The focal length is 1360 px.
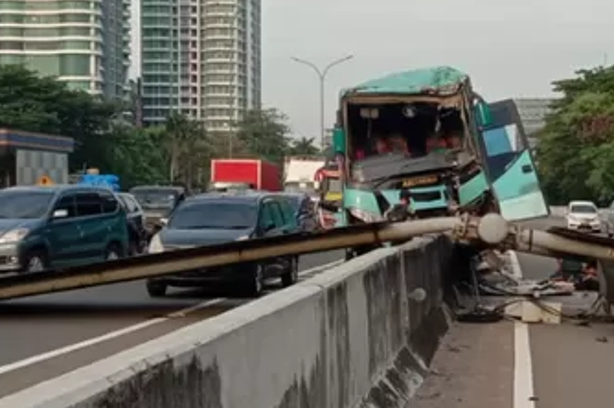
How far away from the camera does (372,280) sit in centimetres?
1040

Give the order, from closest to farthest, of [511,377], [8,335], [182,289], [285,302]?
[285,302] → [511,377] → [8,335] → [182,289]

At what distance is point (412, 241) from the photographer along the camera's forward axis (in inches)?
627

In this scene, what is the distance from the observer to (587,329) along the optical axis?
16443mm

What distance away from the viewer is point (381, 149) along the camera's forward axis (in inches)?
1044

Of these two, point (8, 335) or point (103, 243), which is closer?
point (8, 335)

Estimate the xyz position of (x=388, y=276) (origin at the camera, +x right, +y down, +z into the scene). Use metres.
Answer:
(0.70, 0.62, 11.61)

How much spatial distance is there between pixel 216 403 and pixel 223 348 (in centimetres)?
26

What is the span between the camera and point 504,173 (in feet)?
81.7

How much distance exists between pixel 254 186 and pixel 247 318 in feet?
171

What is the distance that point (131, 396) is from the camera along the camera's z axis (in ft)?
13.9

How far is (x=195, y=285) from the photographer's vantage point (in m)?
20.3

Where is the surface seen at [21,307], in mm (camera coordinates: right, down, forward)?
(-3926, 1427, 19130)

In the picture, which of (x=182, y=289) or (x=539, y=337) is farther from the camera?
(x=182, y=289)

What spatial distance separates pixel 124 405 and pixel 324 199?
30358 millimetres

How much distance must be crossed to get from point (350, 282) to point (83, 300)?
11.9 m

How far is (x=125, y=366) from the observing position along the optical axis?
4371mm

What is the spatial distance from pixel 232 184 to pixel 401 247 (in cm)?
4310

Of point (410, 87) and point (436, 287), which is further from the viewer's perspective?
point (410, 87)

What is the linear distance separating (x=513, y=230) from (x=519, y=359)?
3.93 m

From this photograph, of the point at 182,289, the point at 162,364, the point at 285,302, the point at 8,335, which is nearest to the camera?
the point at 162,364

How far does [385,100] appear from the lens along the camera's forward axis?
25716 mm

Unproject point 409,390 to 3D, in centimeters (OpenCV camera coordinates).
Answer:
(83, 151, 1103)
